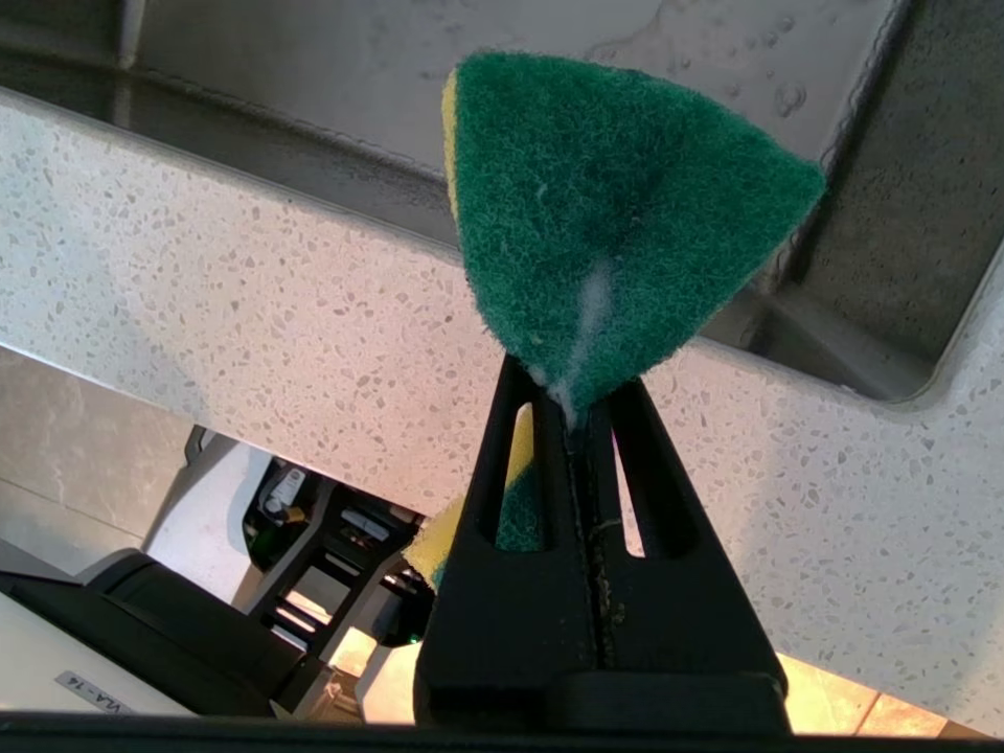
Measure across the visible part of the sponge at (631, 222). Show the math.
Actual span ≈ 5.0 cm
Edges: (489, 51), (710, 317)
Span in pixels = √((710 − 489)² + (317 − 51)²) = 346 px
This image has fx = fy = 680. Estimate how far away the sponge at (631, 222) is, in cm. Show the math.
Depth = focal length × actual span / span in pixels = 680 × 5.0 / 346 = 9.8 cm
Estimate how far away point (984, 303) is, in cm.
22.3
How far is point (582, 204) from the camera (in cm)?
9.9
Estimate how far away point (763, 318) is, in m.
0.357
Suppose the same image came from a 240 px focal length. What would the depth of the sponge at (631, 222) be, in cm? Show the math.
Depth = focal length × actual span / span in pixels = 240 × 5.0 / 346 = 3.5 cm
